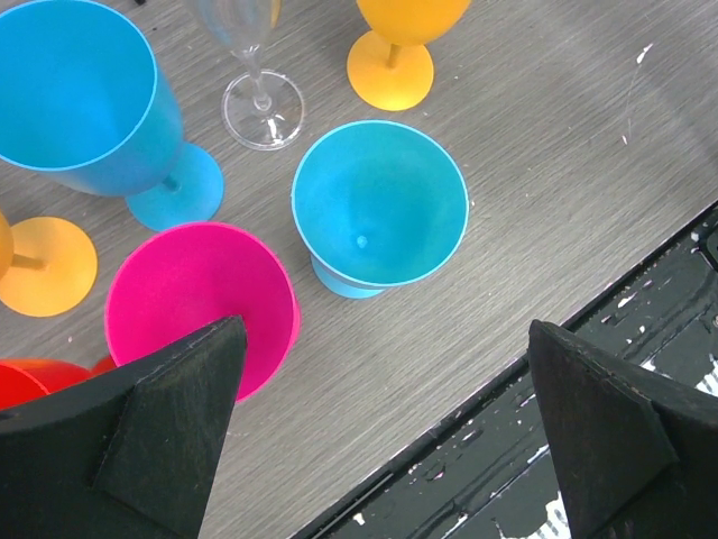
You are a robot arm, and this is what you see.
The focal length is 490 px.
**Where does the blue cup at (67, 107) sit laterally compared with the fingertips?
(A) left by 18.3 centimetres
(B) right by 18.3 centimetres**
(A)

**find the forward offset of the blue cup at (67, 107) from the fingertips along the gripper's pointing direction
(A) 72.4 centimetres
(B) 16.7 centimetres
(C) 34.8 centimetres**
(B)

